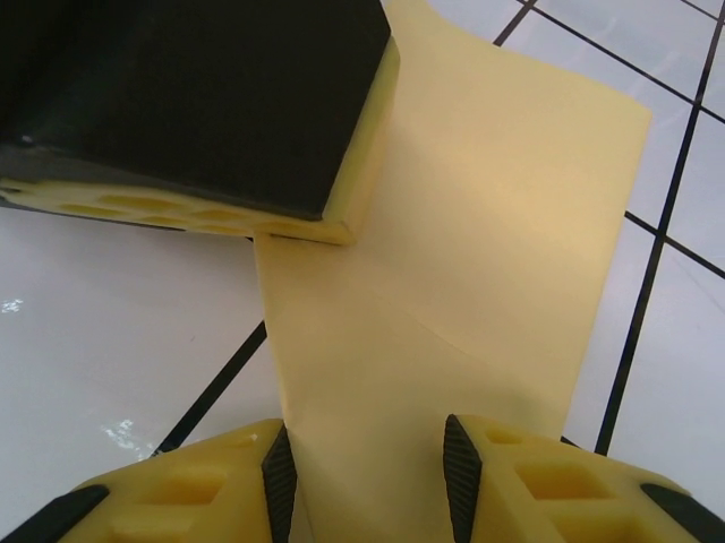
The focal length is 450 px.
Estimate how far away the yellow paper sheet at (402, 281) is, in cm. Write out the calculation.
Physical span ≈ 10.9 cm
Endpoints: (258, 239), (588, 335)
Span in pixels = √((588 - 258)² + (335 - 239)²) = 344 px
Depth = focal length · physical span / span in pixels = 450 · 10.9 / 344 = 14.3 cm
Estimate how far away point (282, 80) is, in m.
0.055
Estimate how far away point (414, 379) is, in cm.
12.0
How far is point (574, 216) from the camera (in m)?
0.164
